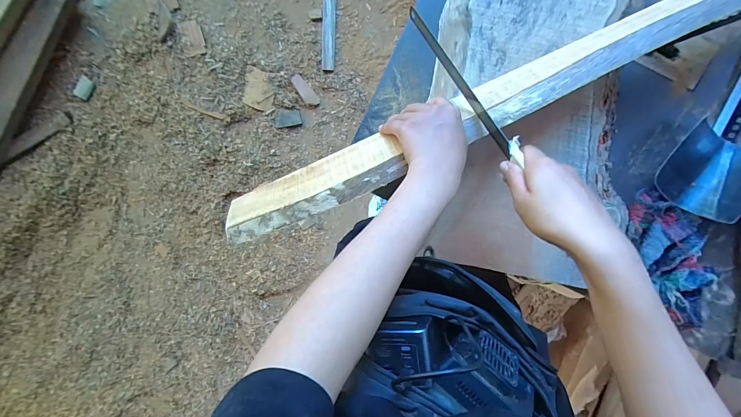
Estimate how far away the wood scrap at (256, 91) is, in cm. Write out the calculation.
Opposite edges: (258, 68), (258, 110)
True size ≈ 14.1 cm
Size in pixels = 110 - 68 = 42 px
Focal length ≈ 330 px
Depth = focal length * true size / size in pixels = 330 * 14.1 / 42 = 110.8 cm
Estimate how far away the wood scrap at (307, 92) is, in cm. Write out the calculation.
Opposite edges: (293, 75), (316, 106)
True size ≈ 12.8 cm
Size in pixels = sqrt((316 - 293)^2 + (106 - 75)^2) = 39 px
Depth = focal length * true size / size in pixels = 330 * 12.8 / 39 = 108.3 cm
